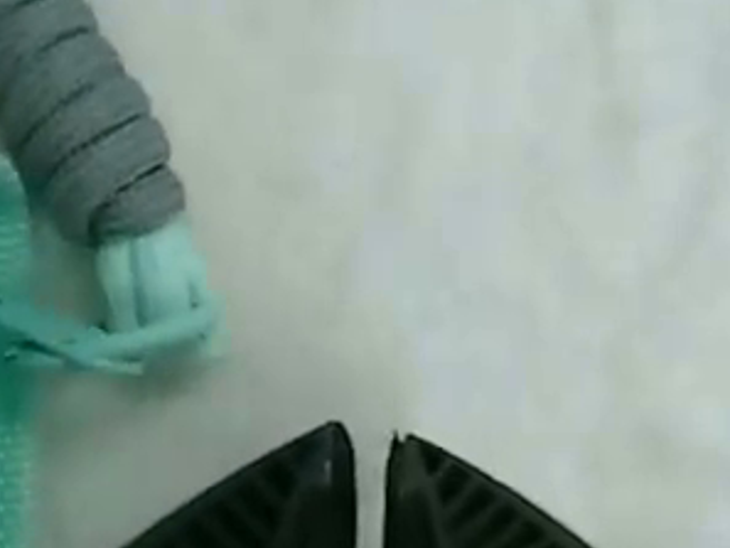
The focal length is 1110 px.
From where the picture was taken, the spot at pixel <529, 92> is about 6.2 in away.
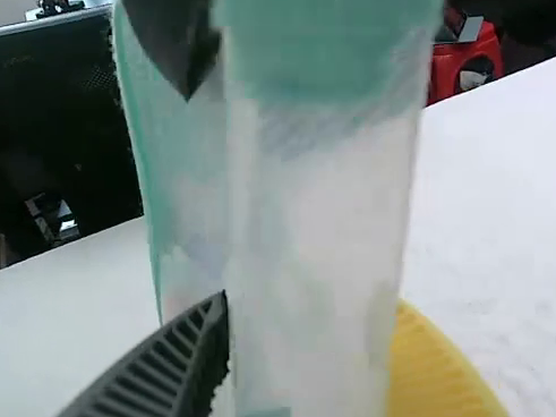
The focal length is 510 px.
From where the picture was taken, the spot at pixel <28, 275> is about 17.5 in away.
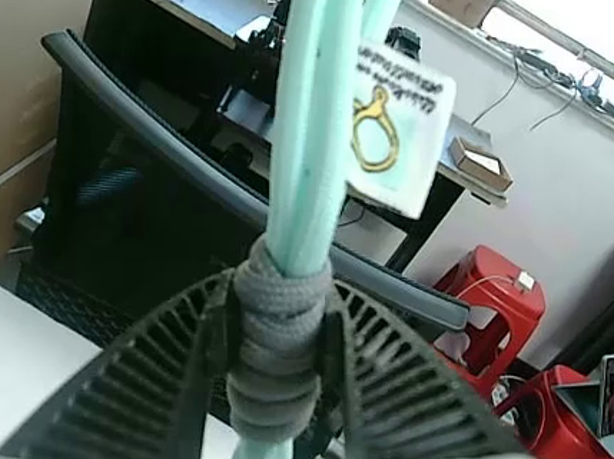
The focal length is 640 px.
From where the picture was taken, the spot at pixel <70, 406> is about 3.7 in away.
